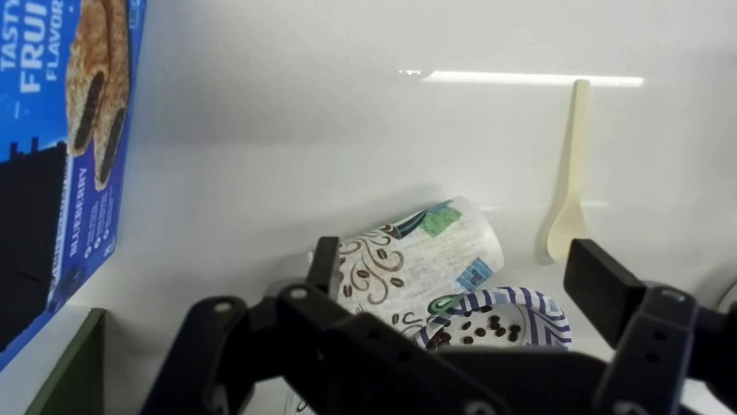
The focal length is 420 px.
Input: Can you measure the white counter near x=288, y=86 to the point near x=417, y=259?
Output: They're about 0.138 m apart.
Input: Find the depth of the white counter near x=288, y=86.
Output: Looks like 0.269 m.
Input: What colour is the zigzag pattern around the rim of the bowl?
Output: Blue and white
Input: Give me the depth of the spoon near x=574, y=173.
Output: Somewhere near 0.326 m.
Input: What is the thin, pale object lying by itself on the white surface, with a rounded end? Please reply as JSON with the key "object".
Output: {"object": "spoon"}
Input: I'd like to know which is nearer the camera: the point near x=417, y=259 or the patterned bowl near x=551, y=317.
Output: Should be the point near x=417, y=259.
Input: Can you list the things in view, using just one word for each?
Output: Box, cup, bowl, spoon, gripper, table
